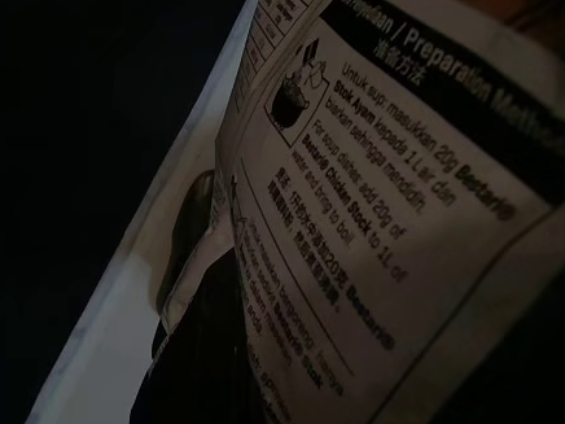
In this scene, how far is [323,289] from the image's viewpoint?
67mm

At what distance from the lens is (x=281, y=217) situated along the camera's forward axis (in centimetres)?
7.5

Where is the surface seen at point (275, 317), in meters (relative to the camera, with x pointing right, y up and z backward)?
(-0.001, -0.014, -0.071)

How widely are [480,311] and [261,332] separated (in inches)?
1.10

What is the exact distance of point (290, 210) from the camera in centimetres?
7.4

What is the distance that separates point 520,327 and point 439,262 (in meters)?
0.01

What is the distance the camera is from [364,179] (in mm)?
67

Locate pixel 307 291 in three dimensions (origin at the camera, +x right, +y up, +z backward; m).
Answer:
(0.003, -0.010, -0.068)

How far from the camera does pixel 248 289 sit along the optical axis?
0.08 metres

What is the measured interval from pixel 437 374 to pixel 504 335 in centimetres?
1.0

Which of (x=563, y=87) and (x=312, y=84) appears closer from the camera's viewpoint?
(x=563, y=87)

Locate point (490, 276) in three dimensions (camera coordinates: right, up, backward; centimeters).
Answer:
(2.5, -0.8, -6.5)

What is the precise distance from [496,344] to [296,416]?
2.6 centimetres

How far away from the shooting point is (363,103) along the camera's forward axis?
0.227ft

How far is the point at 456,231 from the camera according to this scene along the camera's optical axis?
6.8cm

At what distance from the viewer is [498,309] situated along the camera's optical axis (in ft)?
0.21

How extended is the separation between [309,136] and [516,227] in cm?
2.9

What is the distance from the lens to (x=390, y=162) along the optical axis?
0.07 m
